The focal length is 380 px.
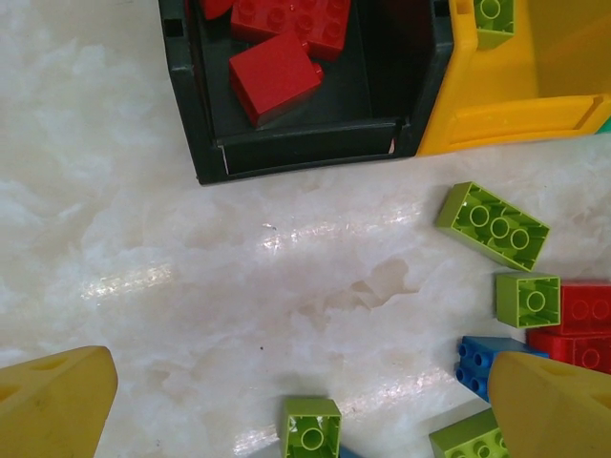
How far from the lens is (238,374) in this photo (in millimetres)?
229

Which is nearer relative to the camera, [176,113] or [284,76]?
[284,76]

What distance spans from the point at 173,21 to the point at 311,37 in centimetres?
8.9

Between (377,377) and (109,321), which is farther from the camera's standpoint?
(377,377)

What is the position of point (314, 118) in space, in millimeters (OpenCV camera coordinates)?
(9, -69, 229)

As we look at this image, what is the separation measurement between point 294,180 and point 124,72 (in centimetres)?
11.6

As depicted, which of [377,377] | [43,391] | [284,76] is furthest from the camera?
[377,377]

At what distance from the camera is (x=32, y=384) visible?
0.071 meters

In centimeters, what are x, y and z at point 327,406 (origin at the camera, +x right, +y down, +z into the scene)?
(1.7, 10.4, 22.3)

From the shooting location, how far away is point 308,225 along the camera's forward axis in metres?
0.234

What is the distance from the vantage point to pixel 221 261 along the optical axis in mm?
226

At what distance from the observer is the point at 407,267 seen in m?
0.245

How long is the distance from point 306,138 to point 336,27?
0.073 metres

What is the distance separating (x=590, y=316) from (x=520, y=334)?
43mm

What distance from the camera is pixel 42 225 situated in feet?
0.684

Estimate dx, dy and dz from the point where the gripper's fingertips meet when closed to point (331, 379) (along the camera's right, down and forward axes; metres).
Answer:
(0.020, 0.060, 0.145)

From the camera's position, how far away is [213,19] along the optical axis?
21.7 cm

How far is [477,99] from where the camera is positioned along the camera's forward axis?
24.7 cm

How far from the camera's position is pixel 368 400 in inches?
9.60

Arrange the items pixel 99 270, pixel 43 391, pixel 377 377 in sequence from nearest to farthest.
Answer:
pixel 43 391, pixel 99 270, pixel 377 377

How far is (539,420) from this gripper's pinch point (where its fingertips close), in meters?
0.052

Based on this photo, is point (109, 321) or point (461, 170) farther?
point (461, 170)

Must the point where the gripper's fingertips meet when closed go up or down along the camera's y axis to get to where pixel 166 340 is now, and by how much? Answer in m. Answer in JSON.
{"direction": "down", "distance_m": 0.030}

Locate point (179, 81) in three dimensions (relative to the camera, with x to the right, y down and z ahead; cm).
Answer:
(-4.7, -5.9, 14.6)

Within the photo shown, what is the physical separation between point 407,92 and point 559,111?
98mm

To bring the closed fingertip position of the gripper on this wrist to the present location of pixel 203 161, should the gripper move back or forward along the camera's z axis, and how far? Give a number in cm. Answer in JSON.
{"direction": "forward", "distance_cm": 8.6}
